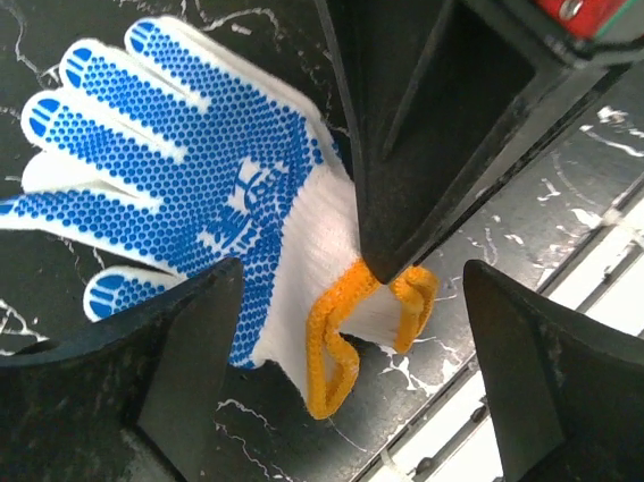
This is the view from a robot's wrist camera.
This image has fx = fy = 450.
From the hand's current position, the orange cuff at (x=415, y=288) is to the right.
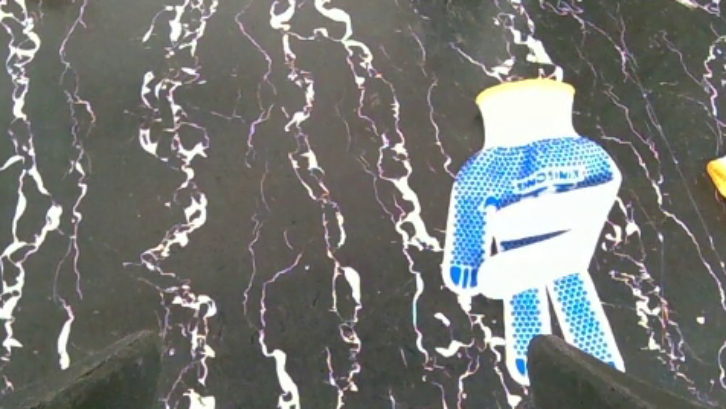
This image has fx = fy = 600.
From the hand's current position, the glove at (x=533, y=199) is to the right.
